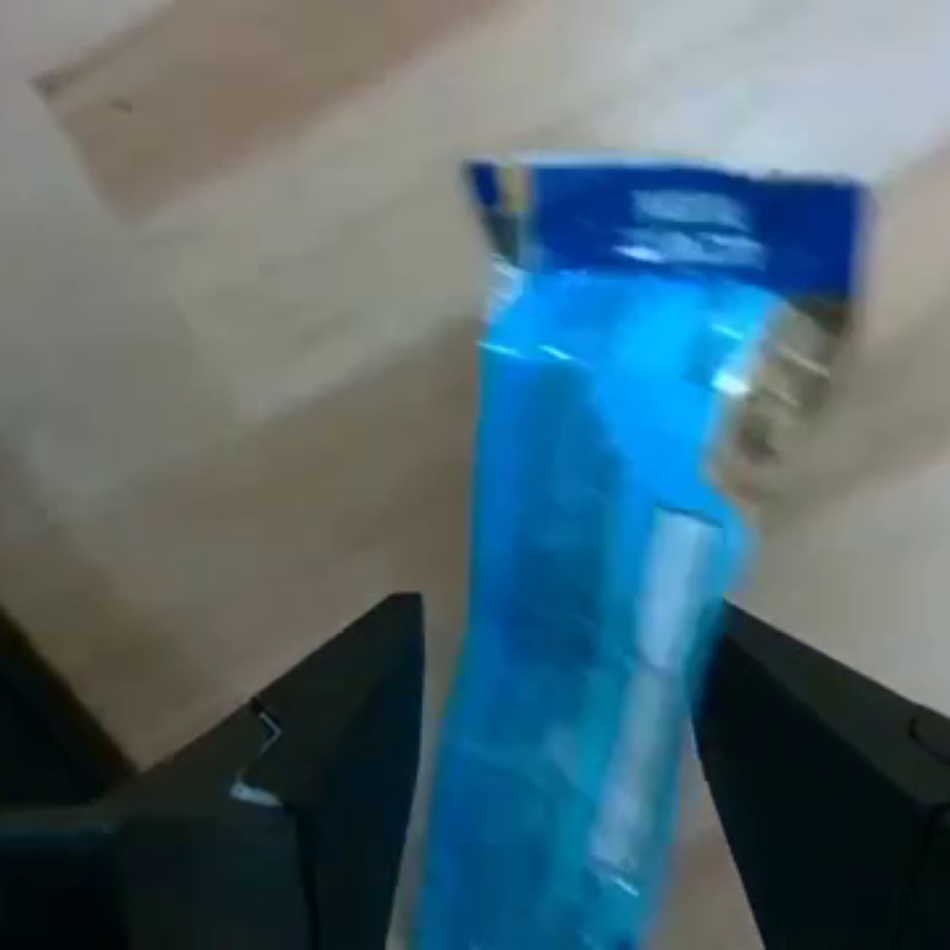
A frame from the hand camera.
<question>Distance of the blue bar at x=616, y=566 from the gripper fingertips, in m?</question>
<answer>Distance from the claw tips to the blue bar at x=616, y=566 is estimated at 0.022 m.</answer>
